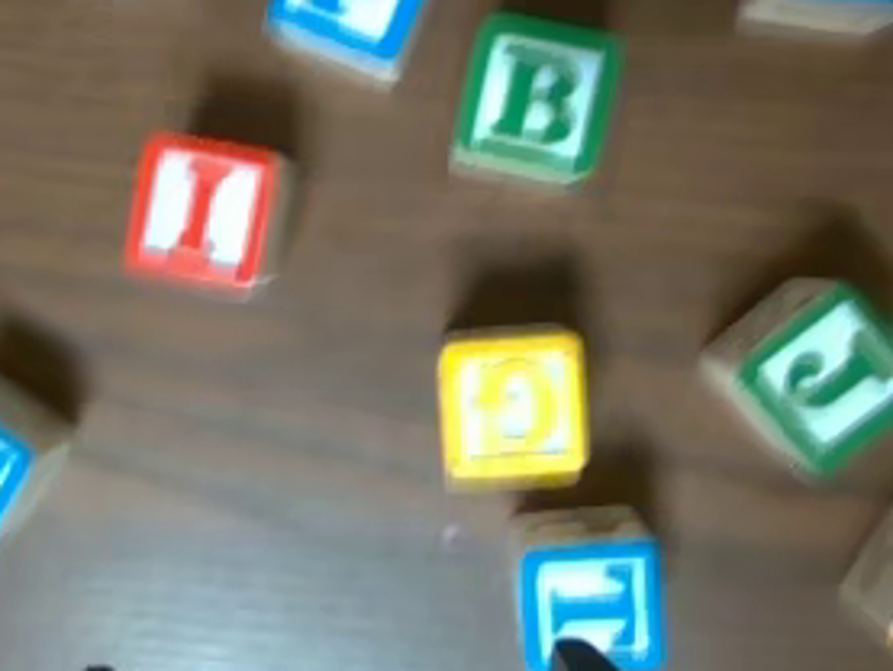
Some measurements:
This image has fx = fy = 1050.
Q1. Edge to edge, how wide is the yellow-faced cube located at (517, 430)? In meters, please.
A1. Just about 0.031m.

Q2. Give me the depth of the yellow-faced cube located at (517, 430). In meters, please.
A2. Looks like 0.230m.

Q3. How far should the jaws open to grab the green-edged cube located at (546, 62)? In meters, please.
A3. Best guess: 0.030m.

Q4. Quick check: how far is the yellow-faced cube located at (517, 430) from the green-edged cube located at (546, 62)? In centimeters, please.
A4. About 7.9cm apart.

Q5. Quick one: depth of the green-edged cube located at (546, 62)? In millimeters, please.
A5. Its depth is about 221mm.

